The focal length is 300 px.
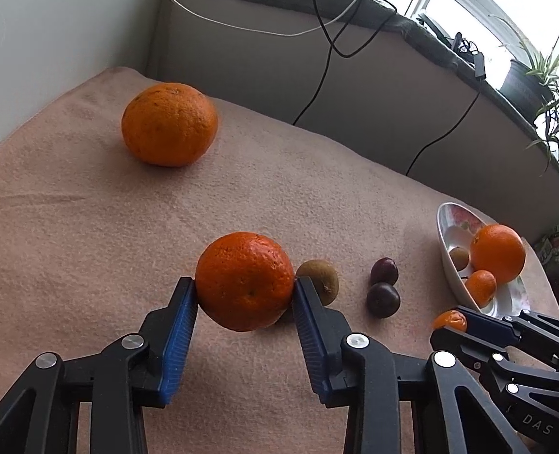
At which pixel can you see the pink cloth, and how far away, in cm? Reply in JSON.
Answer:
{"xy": [56, 255], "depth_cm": 12.8}

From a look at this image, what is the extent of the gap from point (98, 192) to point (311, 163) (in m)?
0.200

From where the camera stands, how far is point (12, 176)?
137 mm

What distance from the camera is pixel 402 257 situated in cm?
25.5

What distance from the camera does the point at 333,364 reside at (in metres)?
0.074

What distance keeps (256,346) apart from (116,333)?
0.238ft

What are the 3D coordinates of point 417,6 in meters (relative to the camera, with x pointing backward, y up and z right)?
(-0.883, 0.885, 0.608)

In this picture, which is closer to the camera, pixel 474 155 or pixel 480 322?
pixel 480 322

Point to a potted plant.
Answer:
[541, 81]

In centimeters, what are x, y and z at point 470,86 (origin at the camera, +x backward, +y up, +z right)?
(-41.0, 24.1, 35.3)

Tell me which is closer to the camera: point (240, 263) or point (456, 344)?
point (240, 263)

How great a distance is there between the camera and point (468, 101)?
42.9cm

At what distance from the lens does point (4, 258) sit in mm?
108

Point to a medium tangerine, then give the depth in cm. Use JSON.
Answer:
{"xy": [245, 281], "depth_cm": 10.4}

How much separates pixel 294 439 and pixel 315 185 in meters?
0.207

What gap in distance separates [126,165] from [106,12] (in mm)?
185

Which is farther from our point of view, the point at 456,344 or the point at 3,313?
the point at 456,344

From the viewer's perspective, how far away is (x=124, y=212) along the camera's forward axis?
0.167 metres

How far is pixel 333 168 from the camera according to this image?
0.987ft

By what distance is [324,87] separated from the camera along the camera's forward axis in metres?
0.426
